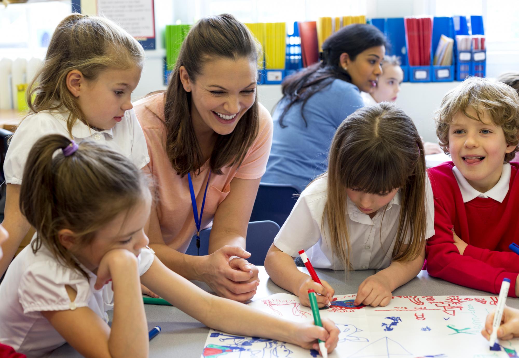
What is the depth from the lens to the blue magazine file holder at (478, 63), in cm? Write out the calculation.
Edge pixels: (478, 50), (478, 76)
Real size parallel to the image plane ~ 16.1 cm
Apparent size = 76 - 50 = 26 px
Focal length ~ 490 px
Depth = focal length * real size / apparent size = 490 * 16.1 / 26 = 303.4 cm
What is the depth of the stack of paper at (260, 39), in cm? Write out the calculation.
Edge pixels: (258, 22), (258, 69)
Real size parallel to the image plane ~ 30.4 cm
Apparent size = 69 - 22 = 47 px
Depth = focal length * real size / apparent size = 490 * 30.4 / 47 = 316.9 cm
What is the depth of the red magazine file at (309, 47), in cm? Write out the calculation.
Edge pixels: (306, 21), (311, 64)
Real size parallel to the image plane ~ 28.2 cm
Apparent size = sqrt((311 - 306)**2 + (64 - 21)**2) = 43 px
Depth = focal length * real size / apparent size = 490 * 28.2 / 43 = 321.3 cm
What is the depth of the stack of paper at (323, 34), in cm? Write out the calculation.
Edge pixels: (320, 17), (321, 50)
Real size parallel to the image plane ~ 21.2 cm
Apparent size = sqrt((321 - 320)**2 + (50 - 17)**2) = 33 px
Depth = focal length * real size / apparent size = 490 * 21.2 / 33 = 314.8 cm
